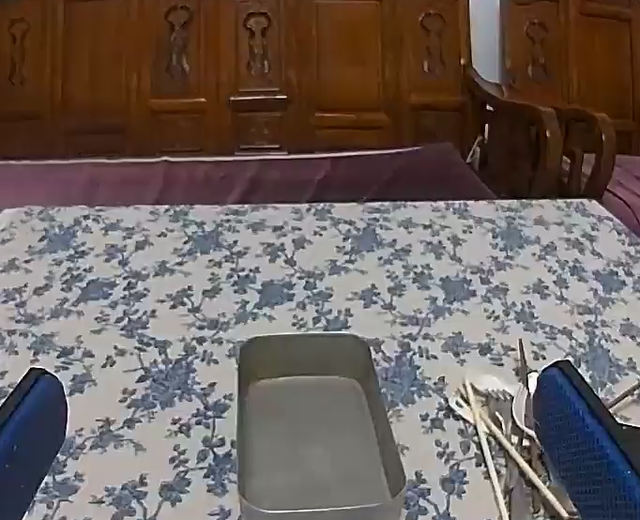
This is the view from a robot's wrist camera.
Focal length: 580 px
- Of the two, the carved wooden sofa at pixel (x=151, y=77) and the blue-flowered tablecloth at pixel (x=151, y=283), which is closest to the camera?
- The blue-flowered tablecloth, it seems.
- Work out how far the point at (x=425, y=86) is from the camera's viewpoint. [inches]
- The point at (x=425, y=86) sits about 60.7 inches away.
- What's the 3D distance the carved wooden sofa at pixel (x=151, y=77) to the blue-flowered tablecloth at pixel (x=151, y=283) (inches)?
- My estimate is 37.9 inches.
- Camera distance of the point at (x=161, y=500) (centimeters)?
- The camera is 43.3 centimeters from the point at (x=161, y=500).
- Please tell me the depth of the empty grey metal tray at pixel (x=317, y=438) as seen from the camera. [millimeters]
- Maybe 502 millimeters.
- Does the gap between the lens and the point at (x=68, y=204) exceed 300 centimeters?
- No
